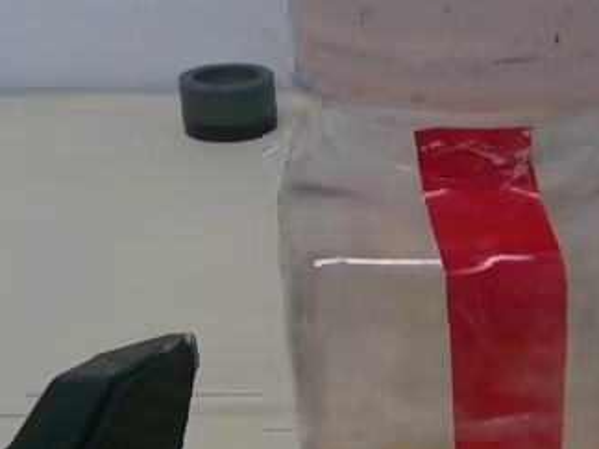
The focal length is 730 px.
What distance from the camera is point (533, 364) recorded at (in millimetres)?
75

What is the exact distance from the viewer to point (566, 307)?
0.245 feet

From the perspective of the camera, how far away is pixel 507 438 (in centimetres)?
7.8

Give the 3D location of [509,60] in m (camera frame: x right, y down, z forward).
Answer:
(0.018, -0.014, 0.063)

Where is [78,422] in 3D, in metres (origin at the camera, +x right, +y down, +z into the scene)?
(-0.021, 0.019, 0.070)

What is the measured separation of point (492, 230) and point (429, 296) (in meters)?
0.010

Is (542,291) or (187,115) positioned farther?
(187,115)

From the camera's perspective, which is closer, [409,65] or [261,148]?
[409,65]

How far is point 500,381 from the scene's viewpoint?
7.5 cm

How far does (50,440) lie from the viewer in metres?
0.068

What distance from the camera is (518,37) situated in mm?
62

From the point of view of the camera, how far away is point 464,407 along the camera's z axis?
0.077 metres

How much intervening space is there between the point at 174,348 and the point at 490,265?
4.1 centimetres

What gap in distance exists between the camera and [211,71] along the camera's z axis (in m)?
0.481

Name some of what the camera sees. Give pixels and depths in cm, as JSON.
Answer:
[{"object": "bottle", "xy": [477, 329], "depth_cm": 7.3}]

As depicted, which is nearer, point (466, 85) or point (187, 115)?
point (466, 85)

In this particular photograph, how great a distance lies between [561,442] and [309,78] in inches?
1.94
